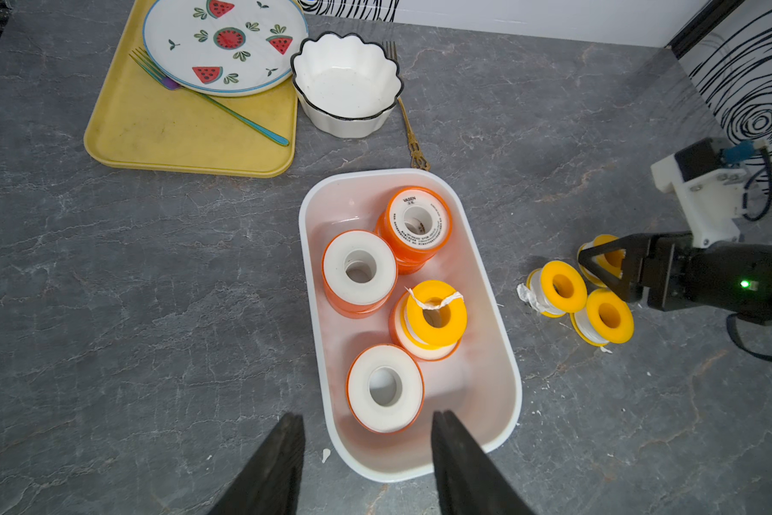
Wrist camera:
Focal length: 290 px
> Looking at the gripper, is the labelled orange spool seen at (415, 218) off to its left or its right?
Right.
> What is the remaining forward travel for the fingers to reach the labelled orange spool seen at (415, 218), in centimetres? No need to be exact. Don't use digits.
Twenty-three centimetres.
> Are my fingertips within 30 centimetres of the white-faced spool seen at (359, 271)? Write 1 for yes and 0 for no.
1
